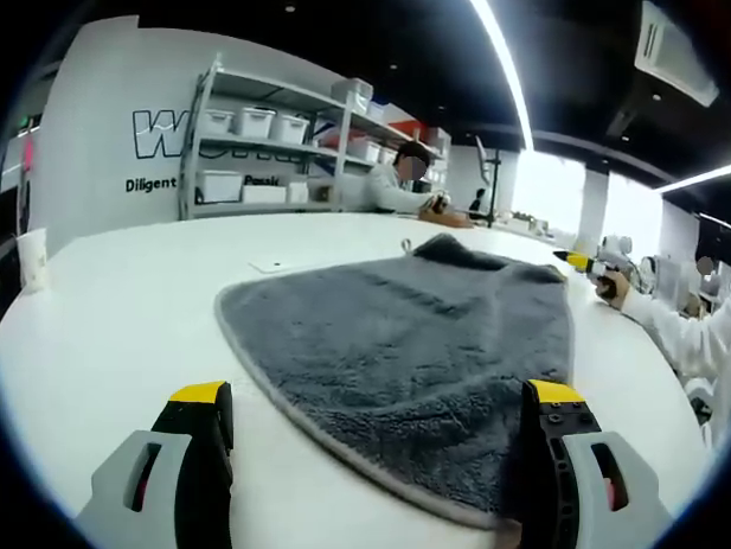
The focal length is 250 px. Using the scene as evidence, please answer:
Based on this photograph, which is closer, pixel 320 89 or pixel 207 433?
pixel 207 433

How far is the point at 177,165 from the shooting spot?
168.4 cm

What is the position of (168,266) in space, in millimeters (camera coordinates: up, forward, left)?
(13, 294, 298)

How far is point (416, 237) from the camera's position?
76.1 cm

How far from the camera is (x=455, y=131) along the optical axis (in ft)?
15.481

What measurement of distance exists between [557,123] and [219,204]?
547.2 centimetres

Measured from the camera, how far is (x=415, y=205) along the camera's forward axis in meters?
1.452

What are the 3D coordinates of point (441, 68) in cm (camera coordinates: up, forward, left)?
(277.8, 241.5, -98.6)

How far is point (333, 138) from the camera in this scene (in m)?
2.960

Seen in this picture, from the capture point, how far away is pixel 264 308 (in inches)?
8.32

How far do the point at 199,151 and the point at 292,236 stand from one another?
2.180 metres

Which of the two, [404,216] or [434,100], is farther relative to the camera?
[434,100]

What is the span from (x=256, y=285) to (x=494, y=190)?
2.327 meters

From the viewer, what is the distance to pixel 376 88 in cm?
322.0

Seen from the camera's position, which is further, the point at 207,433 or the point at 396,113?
the point at 396,113

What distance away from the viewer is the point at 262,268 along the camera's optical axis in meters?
0.337

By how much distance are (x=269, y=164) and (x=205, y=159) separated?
770 millimetres

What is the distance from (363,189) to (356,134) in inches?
86.53

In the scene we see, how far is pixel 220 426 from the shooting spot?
70mm

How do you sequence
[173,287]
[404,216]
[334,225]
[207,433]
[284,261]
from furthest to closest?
[404,216] → [334,225] → [284,261] → [173,287] → [207,433]

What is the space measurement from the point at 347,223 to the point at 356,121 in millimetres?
2522

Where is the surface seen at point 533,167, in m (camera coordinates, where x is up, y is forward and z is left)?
(2.449, 4.412, -3.813)

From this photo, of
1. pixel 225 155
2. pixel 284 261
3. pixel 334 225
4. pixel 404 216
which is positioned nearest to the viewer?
pixel 284 261
